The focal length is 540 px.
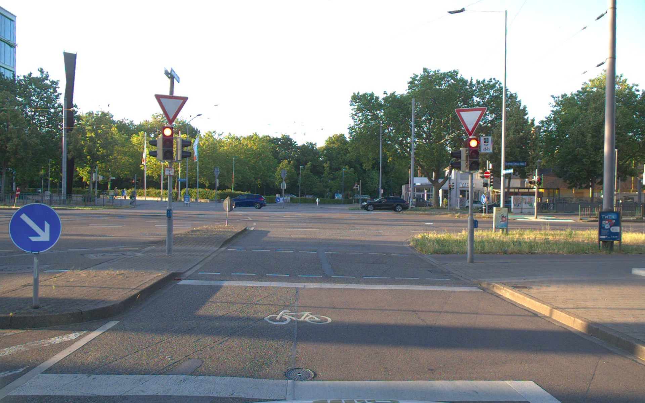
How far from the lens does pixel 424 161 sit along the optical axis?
63.2m

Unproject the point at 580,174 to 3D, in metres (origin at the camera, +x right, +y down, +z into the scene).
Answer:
(28.28, -2.50, 60.67)

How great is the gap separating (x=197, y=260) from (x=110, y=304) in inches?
237

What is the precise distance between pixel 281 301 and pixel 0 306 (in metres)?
3.73

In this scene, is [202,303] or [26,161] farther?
[26,161]

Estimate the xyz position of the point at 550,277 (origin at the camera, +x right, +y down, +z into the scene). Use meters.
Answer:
(4.42, 1.51, 10.78)

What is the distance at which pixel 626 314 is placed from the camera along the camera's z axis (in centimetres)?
717

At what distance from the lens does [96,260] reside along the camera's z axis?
42.3 ft

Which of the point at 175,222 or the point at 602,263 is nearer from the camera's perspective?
the point at 602,263

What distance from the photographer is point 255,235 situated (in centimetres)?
2117

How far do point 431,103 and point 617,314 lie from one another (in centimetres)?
6756

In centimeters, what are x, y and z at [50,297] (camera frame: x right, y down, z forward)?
(-378, 129, 740)

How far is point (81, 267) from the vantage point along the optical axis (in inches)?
463

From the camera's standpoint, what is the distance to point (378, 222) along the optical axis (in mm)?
30802

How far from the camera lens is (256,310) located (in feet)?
25.2

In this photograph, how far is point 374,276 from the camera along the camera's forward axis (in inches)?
446

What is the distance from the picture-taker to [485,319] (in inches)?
291

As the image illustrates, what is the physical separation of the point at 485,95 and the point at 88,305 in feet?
217

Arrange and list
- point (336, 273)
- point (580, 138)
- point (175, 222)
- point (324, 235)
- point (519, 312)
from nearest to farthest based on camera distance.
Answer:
point (519, 312), point (336, 273), point (324, 235), point (175, 222), point (580, 138)

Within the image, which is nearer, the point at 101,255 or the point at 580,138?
the point at 101,255

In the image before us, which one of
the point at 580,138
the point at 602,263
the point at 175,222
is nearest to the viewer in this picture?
the point at 602,263

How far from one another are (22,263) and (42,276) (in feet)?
8.90

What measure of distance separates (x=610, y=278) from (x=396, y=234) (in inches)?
540
